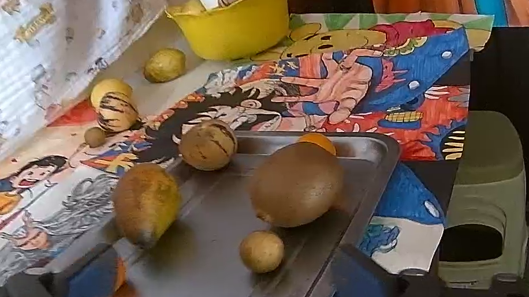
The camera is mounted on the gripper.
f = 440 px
With the gripper at the image centre, which of its sides is more likely to bump the pointed brown-yellow fruit at <145, 202>, left or right?
Left.
Once the image is turned upside down by a half-turn rotation, is the striped round fruit at <208, 144> on the left or right of the kiwi?
Right.
Drawing a vertical divider line midway between the kiwi and the striped round fruit at <208, 144>, which side of it is the kiwi on, left or right?
Right.
Could a hand that only just wraps around the kiwi manage to wrap around the small tan fruit at <262, 251>?
Yes.
To turn away from the pointed brown-yellow fruit at <145, 202>, should the wrist camera pan left or right?
Right.
